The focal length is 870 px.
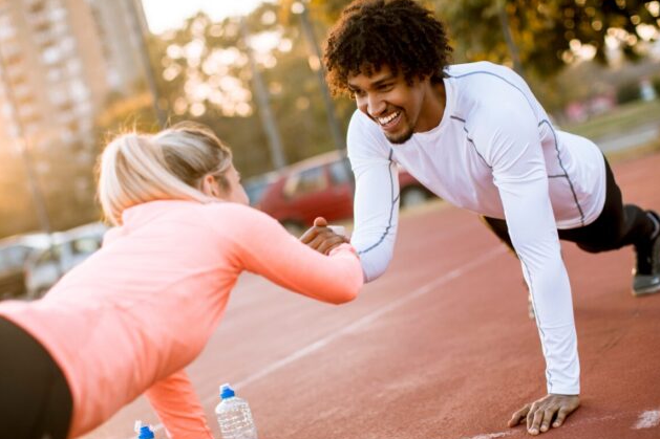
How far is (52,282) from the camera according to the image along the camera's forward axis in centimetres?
2181

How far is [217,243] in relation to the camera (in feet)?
8.94

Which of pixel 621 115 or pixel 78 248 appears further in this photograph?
pixel 621 115

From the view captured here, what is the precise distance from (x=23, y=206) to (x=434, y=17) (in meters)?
61.1

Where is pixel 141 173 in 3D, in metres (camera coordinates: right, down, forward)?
(-0.64, -0.16, 2.93)

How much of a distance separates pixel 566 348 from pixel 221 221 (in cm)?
184

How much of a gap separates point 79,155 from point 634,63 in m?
53.0

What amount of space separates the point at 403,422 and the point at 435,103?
6.16 ft

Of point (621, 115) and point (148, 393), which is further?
point (621, 115)

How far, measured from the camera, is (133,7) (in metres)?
23.3

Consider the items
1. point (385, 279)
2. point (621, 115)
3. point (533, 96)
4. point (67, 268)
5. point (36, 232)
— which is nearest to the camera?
point (533, 96)

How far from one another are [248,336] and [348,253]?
23.1ft

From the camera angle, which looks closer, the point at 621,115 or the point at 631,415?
the point at 631,415

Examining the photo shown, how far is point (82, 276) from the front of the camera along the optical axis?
2.66 m

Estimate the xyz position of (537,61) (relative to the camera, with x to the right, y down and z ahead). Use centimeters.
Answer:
(507, -387, 2133)

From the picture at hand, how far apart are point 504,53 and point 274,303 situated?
37.5 ft

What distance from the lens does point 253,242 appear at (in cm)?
277

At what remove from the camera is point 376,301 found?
10.0 metres

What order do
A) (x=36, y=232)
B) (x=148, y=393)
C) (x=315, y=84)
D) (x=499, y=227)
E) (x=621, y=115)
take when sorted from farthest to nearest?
(x=36, y=232) > (x=621, y=115) > (x=315, y=84) > (x=499, y=227) > (x=148, y=393)

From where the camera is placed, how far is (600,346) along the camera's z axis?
5.23 metres

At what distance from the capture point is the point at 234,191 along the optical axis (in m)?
3.22

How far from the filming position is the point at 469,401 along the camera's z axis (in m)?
4.88

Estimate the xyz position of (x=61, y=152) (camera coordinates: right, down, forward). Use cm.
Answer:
(-1966, -491, 6366)
